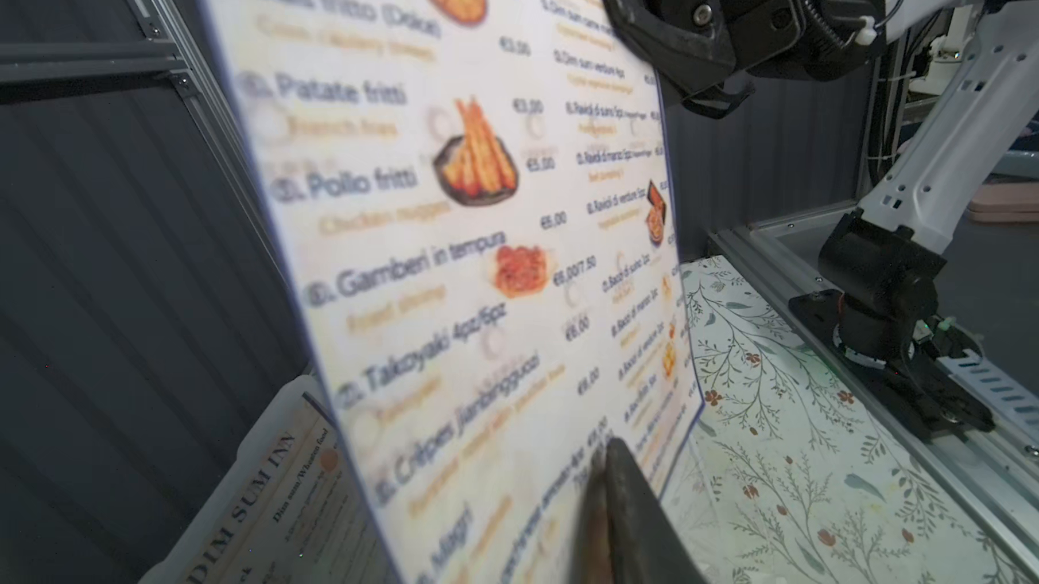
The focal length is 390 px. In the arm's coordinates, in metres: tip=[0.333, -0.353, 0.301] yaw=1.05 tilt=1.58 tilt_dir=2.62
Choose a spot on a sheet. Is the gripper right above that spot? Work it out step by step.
Sheet: pixel (449, 106)
Going straight down, the gripper lands at: (551, 457)
Gap right in the image ≈ 0.000 m
Gap up in the image ≈ 0.009 m
Image right, in the arm's axes = (cos(yaw), sin(yaw)) = (cos(1.05), sin(1.05)) = (0.498, 0.867)
Image up, in the arm's axes = (-sin(yaw), cos(yaw)) = (-0.867, 0.498)
Move = gap right × image right + gap up × image up = 0.000 × (0.498, 0.867) + 0.009 × (-0.867, 0.498) = (-0.008, 0.004) m
Goal = tip + move = (0.333, -0.353) + (-0.008, 0.004) = (0.325, -0.349) m
Length of the move = √((-0.008)² + 0.004²) = 0.009 m
Lined up (within 0.02 m)? 0.009 < 0.02, so yes
